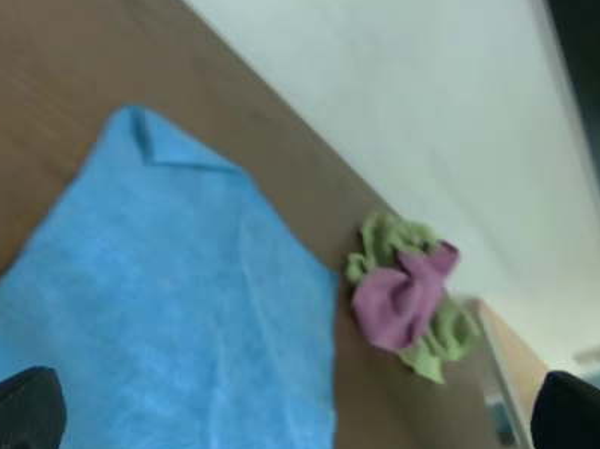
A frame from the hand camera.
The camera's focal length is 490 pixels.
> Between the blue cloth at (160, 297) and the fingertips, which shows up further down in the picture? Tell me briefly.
In the picture, the fingertips appear further down.
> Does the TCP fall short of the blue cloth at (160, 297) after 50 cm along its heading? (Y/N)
N.
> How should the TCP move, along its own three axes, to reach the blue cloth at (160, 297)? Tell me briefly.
You'd move 9.0 cm left, 11.9 cm down and 20.3 cm forward.
